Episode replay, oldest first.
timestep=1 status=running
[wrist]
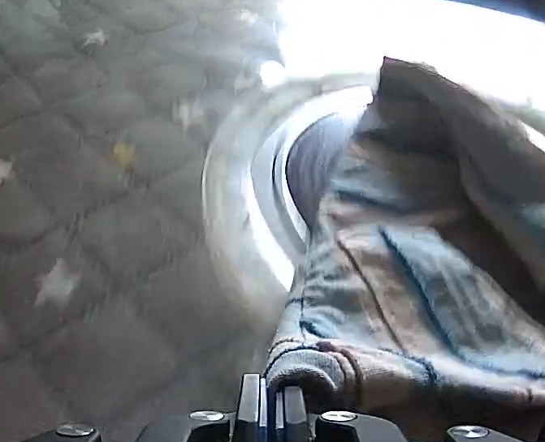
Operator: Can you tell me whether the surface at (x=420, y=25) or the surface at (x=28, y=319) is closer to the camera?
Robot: the surface at (x=28, y=319)
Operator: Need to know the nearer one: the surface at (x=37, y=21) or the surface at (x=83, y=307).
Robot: the surface at (x=83, y=307)
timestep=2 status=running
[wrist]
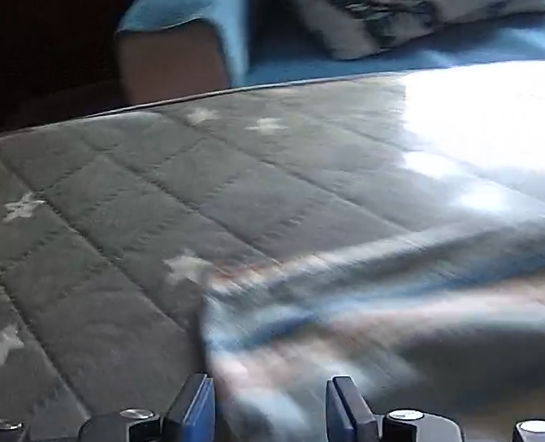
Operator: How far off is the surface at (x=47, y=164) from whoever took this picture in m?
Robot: ~0.408 m
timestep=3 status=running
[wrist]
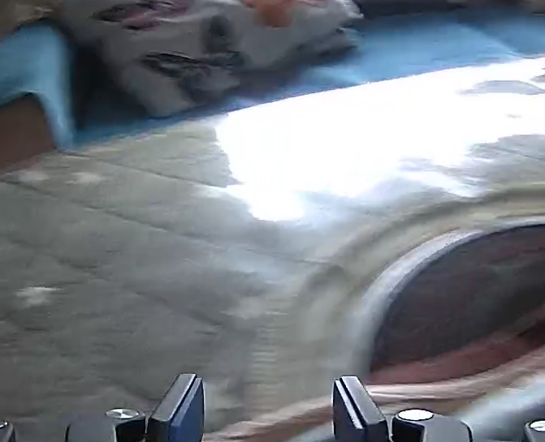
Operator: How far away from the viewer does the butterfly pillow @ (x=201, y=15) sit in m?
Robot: ~1.345 m
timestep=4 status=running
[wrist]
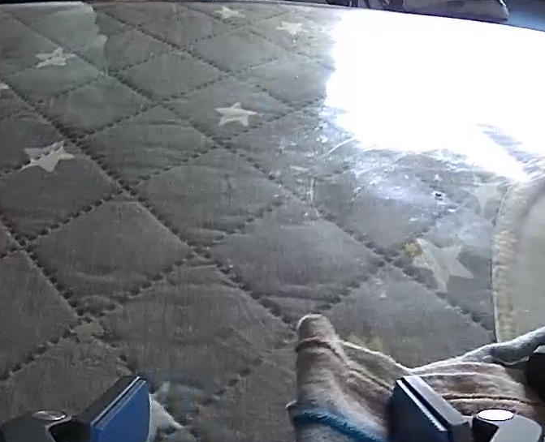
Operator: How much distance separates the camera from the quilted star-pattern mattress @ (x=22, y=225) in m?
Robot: ~0.244 m
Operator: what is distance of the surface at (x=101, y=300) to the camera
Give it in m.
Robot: ~0.213 m
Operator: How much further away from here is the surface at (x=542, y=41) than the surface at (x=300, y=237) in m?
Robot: ~0.193 m
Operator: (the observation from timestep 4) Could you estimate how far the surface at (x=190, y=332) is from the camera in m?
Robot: ~0.204 m
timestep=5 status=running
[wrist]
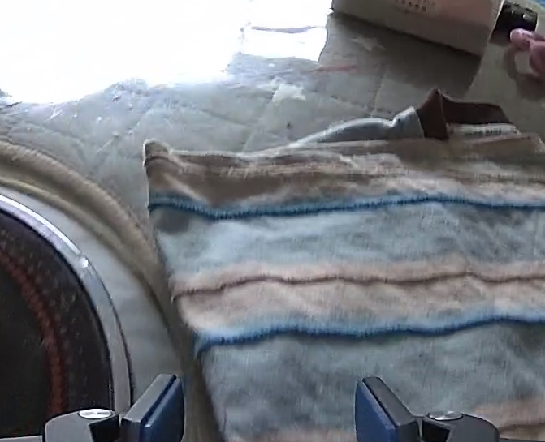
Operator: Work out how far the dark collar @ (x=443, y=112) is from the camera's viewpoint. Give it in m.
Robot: ~0.300 m
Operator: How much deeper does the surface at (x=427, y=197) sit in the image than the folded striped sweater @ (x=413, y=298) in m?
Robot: ~0.038 m
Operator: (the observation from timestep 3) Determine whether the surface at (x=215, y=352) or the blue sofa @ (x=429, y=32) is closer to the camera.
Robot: the surface at (x=215, y=352)
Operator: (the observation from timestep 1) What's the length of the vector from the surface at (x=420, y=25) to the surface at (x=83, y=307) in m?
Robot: ~0.463 m
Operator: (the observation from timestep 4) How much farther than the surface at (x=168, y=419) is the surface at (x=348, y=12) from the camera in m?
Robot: ~0.271 m
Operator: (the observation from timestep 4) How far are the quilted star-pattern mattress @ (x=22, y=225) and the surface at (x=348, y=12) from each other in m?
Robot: ~0.309 m
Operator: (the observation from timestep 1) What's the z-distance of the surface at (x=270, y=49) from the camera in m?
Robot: ~0.500 m
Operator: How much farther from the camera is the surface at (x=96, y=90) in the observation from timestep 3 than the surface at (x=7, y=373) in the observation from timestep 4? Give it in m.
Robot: 1.200 m
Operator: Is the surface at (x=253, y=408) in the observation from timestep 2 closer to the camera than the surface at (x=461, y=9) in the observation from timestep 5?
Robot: yes
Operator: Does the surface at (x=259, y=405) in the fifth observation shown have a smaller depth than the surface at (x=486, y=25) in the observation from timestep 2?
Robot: yes
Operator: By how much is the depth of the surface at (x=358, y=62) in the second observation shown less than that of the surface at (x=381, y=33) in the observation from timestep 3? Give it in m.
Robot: 0.395 m
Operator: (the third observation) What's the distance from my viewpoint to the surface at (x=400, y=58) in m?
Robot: ~1.415 m
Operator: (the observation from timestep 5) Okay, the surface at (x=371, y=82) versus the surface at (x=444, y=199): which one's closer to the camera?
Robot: the surface at (x=444, y=199)
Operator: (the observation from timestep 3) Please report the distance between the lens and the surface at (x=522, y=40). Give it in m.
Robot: ~1.476 m
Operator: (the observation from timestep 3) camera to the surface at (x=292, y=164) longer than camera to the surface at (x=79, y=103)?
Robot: no
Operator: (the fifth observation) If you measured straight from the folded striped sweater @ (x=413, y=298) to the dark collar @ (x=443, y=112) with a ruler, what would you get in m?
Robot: ~0.131 m
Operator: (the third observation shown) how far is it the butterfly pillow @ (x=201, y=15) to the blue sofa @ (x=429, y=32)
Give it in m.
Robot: ~0.630 m
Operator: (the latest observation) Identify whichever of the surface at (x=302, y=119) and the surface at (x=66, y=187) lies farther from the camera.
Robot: the surface at (x=302, y=119)
